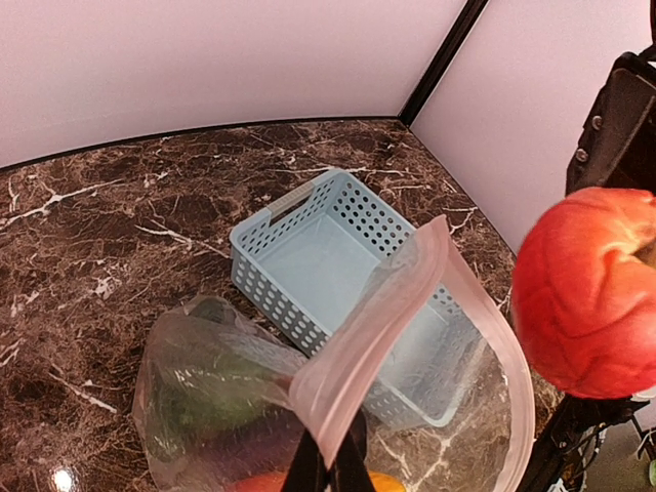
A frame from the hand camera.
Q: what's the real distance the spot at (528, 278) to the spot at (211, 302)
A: roughly 35.6 centimeters
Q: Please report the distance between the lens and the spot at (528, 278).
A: roughly 8.0 centimeters
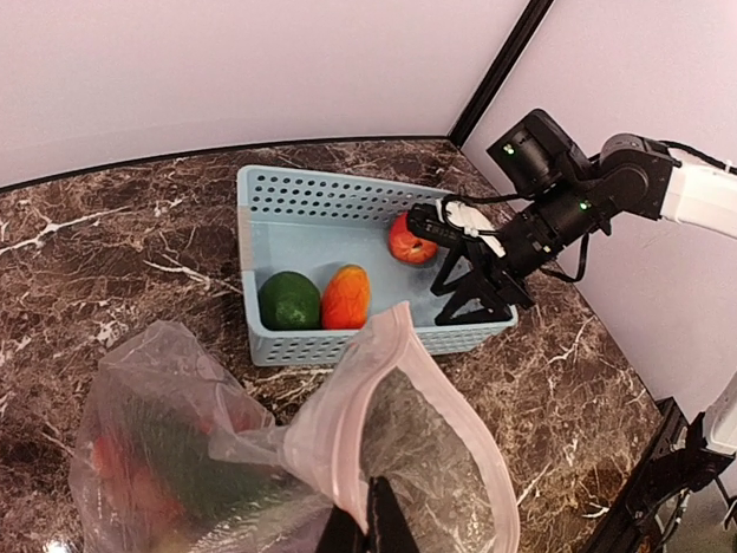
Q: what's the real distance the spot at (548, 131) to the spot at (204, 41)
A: roughly 41.6 centimeters
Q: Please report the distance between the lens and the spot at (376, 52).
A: roughly 58.9 centimeters
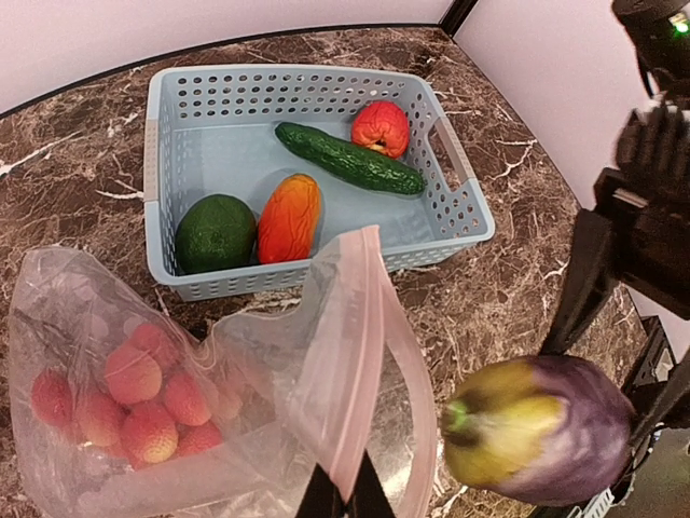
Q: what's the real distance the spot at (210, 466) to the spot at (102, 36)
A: roughly 47.9 centimeters
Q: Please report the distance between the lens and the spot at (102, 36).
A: roughly 33.4 centimeters
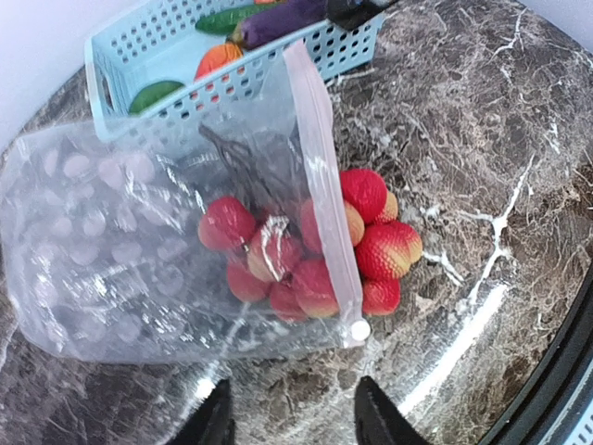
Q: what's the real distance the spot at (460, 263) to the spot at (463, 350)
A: roughly 7.2 centimeters
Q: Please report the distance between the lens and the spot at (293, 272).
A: roughly 19.7 centimeters
